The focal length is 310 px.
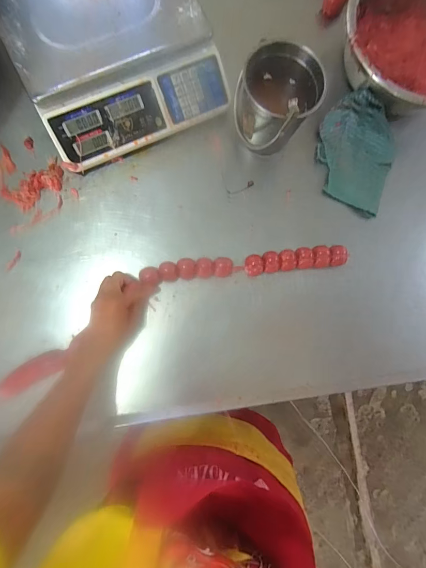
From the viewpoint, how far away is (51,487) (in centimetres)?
35.5

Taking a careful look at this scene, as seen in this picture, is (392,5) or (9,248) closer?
(9,248)

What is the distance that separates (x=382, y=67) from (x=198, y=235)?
1.601ft

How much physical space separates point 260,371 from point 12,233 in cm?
51.2

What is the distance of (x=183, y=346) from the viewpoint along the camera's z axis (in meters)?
0.56

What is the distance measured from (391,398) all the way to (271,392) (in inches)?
45.96

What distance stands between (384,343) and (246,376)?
1.006 feet

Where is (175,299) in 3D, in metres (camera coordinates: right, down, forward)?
(-0.068, 0.029, 0.565)

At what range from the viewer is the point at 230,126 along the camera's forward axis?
60.9cm

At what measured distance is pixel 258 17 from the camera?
70.4 centimetres

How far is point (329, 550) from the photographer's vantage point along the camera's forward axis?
51.87 inches

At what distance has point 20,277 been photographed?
0.55m

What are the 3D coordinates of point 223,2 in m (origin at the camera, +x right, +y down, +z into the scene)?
(0.024, -0.628, 0.694)

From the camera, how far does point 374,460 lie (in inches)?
54.93

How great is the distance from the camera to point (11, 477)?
32.9cm

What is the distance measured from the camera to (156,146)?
599mm

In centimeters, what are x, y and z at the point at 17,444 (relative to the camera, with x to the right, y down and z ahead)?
(-21.7, 17.8, 34.4)

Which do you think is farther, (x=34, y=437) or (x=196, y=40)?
(x=196, y=40)

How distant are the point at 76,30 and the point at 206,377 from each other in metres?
0.62

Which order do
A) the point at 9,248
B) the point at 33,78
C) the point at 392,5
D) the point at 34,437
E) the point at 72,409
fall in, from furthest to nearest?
the point at 392,5 > the point at 9,248 > the point at 33,78 > the point at 72,409 > the point at 34,437

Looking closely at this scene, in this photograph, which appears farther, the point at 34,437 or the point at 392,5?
the point at 392,5

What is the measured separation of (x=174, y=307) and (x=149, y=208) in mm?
193

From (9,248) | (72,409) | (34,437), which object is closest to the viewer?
(34,437)
